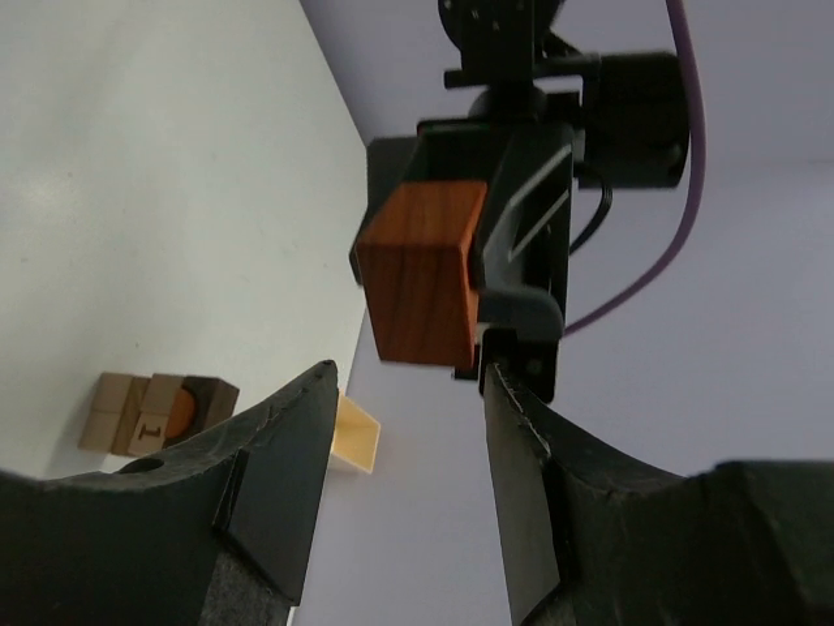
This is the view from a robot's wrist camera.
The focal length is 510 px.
Query: The dark brown wooden block seen at column 412, row 251 less wide than 4 cm?
Result: yes
Query: How far into the scene is the dark brown wooden block seen at column 412, row 251, counting from the camera? Answer in a sentence.
Result: Measured from the camera, the dark brown wooden block seen at column 412, row 251 is 13 cm away.
Query: Work out how long the dark brown wooden block seen at column 412, row 251 is. Answer in a sentence.
Result: The length of the dark brown wooden block seen at column 412, row 251 is about 6 cm.
